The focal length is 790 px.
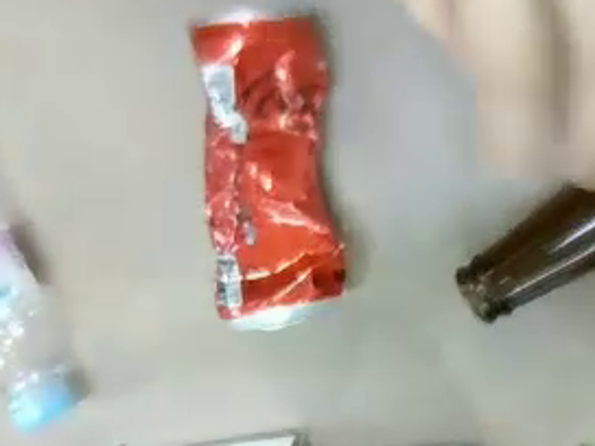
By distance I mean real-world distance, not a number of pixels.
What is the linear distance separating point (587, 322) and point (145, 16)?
0.800ft

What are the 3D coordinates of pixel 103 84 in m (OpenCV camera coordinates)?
(-0.095, -0.068, 0.374)

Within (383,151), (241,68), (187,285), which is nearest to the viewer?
(241,68)

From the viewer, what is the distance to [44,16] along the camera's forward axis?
38.1cm

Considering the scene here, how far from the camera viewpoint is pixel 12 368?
14.92 inches

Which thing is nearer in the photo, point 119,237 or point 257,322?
point 257,322

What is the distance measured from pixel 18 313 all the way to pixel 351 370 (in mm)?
168

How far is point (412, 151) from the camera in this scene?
330 mm

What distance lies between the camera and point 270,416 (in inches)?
14.53

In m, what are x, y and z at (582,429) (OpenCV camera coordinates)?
(0.124, 0.090, 0.321)

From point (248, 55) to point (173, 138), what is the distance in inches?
3.16

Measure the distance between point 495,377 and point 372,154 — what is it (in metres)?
0.111

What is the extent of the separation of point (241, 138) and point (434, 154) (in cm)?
8.1

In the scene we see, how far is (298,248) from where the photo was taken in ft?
1.031

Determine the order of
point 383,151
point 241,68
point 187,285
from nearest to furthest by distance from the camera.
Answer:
point 241,68, point 383,151, point 187,285

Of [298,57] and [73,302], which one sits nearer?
[298,57]

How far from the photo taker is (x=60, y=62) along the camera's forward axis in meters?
0.380

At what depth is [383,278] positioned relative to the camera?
0.341 m

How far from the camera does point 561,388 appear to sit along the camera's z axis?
0.322m

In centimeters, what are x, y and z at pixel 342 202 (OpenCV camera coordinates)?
(1.9, -0.9, 34.3)

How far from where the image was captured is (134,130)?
37.2 cm

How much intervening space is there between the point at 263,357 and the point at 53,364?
118mm

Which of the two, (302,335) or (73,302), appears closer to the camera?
(302,335)
